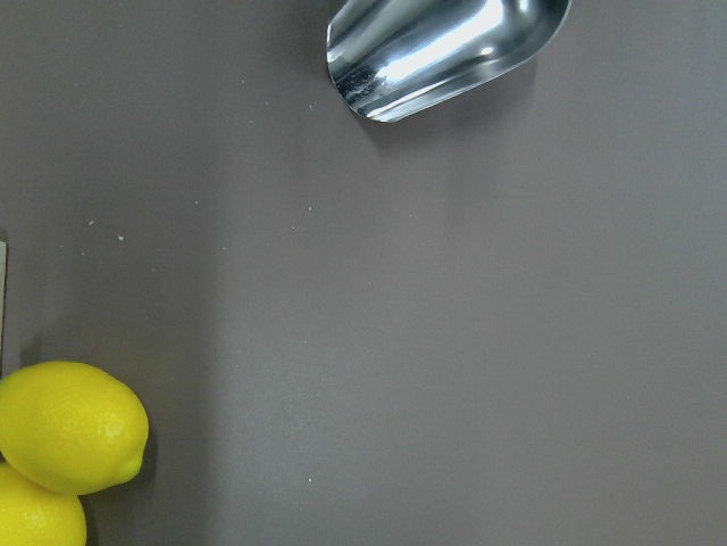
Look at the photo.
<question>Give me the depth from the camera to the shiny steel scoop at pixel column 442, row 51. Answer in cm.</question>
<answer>31.2 centimeters.</answer>
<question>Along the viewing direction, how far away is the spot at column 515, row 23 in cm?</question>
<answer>30.9 centimeters.</answer>
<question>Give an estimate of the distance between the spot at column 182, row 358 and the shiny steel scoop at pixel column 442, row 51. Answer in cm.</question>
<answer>25.1 centimeters.</answer>
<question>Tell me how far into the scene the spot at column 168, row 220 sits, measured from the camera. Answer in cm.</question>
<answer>33.1 centimeters.</answer>
